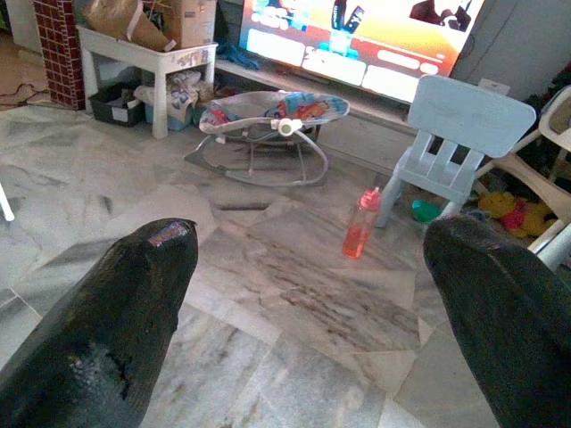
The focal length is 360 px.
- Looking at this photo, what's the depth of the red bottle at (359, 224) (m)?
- Roughly 1.25 m
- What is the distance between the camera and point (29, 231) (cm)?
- Roughly 112 cm
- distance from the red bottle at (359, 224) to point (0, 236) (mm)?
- Roughly 1120 mm
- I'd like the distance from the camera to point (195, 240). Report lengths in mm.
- Roughly 105 mm
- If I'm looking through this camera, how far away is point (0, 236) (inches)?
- Roughly 42 in
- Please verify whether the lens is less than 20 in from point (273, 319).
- No
